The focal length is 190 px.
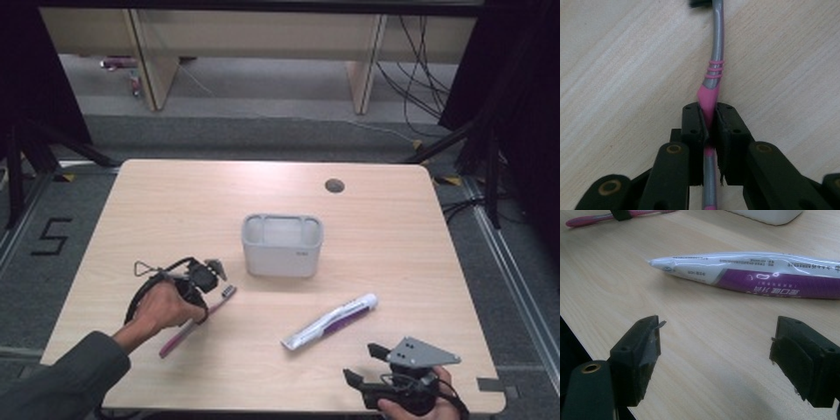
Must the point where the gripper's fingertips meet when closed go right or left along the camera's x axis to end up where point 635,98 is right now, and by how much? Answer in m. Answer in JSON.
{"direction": "left", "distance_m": 0.042}

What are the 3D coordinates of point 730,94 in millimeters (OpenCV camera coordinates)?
(17, -6, 110)

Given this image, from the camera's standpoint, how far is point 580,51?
0.334 feet

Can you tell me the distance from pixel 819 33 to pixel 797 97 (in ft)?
0.12

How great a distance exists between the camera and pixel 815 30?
0.340 ft

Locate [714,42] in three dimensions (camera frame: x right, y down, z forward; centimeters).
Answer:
(0.7, -3.2, 9.9)

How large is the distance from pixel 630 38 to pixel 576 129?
0.06 metres

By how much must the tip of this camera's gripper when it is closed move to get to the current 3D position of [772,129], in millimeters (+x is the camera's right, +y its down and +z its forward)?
(39, 7, 1)

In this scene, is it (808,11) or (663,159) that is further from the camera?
(808,11)

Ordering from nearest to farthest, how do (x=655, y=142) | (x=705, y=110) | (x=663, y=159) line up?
(x=663, y=159)
(x=705, y=110)
(x=655, y=142)

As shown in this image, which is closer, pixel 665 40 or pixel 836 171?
pixel 665 40

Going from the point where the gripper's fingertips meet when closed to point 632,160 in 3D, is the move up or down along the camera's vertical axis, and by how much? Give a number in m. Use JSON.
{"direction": "down", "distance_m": 0.027}

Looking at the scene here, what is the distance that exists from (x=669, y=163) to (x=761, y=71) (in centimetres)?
7.4

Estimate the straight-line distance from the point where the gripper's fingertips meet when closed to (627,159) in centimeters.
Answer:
5.7

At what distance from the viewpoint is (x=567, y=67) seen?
4.07 inches

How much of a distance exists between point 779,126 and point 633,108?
87mm

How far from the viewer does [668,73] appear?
106 mm

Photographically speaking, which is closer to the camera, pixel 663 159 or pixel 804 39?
pixel 663 159

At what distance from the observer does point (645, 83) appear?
107mm

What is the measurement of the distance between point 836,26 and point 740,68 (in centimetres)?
5.5

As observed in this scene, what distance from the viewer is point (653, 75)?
106 millimetres

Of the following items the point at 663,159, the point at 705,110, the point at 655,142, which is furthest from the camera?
the point at 655,142

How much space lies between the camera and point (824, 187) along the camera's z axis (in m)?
0.06

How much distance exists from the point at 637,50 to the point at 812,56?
0.10 meters

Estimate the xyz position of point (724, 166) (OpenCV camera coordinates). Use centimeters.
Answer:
(1.0, 2.4, 7.6)

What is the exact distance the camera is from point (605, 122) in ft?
0.36

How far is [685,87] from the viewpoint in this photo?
108 millimetres
